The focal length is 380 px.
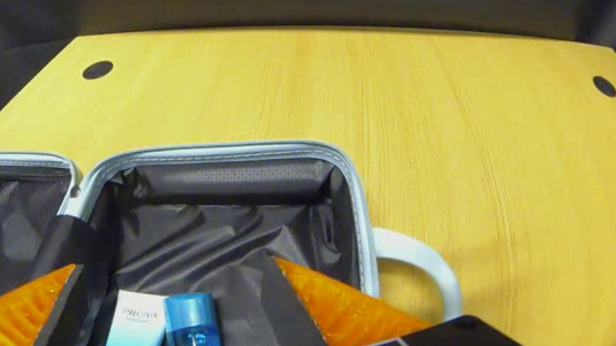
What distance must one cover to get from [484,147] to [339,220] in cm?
23.3

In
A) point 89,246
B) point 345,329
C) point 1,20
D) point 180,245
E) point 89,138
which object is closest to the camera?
point 345,329

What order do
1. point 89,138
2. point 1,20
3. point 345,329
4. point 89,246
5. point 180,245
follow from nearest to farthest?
1. point 345,329
2. point 89,246
3. point 180,245
4. point 89,138
5. point 1,20

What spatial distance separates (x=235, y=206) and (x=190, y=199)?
0.043 metres

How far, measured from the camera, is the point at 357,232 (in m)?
0.272

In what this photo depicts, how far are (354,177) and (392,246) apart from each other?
6.9cm

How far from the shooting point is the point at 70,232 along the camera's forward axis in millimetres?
244

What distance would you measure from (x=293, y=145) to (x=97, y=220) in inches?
7.11

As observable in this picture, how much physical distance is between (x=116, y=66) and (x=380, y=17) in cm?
46.1

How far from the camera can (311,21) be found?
58.6cm

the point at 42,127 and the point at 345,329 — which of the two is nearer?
the point at 345,329

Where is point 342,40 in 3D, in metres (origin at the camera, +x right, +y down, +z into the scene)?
(0.068, -0.235, 0.572)

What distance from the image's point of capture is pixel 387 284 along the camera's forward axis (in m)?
0.317

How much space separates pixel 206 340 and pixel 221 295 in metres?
0.053

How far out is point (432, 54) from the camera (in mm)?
551

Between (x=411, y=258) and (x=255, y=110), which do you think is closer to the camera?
(x=411, y=258)

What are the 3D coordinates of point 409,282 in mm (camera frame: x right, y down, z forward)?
(99, 112, 319)

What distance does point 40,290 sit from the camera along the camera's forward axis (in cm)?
10.6

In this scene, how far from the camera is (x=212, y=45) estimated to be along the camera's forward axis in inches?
22.03

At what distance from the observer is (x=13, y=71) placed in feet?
1.937

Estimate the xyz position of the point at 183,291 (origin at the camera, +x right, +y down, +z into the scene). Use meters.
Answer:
(-0.097, 0.118, 0.293)

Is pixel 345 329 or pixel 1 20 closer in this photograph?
pixel 345 329

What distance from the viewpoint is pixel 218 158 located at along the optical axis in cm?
30.5
